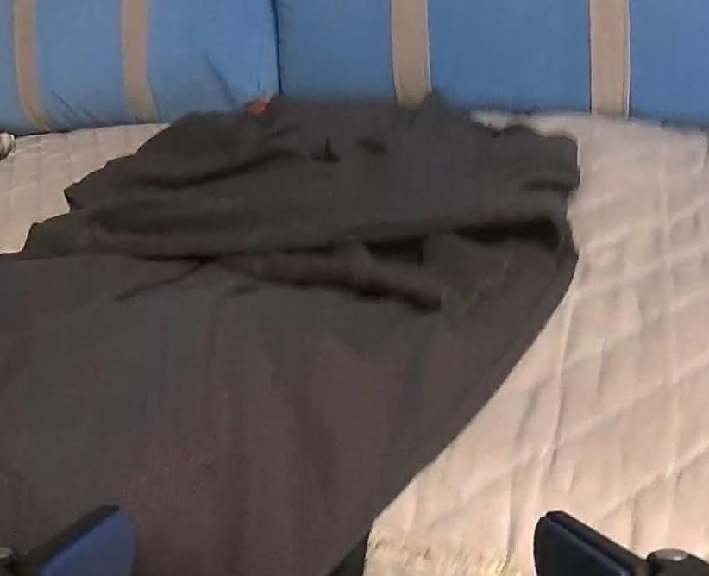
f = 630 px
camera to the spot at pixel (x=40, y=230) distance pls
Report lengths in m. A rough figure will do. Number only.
0.54

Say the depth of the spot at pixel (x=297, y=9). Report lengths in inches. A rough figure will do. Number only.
29

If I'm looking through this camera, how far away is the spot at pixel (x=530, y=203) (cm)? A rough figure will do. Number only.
42

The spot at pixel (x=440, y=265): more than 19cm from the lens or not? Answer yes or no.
yes

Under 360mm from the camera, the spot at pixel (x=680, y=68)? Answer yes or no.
no

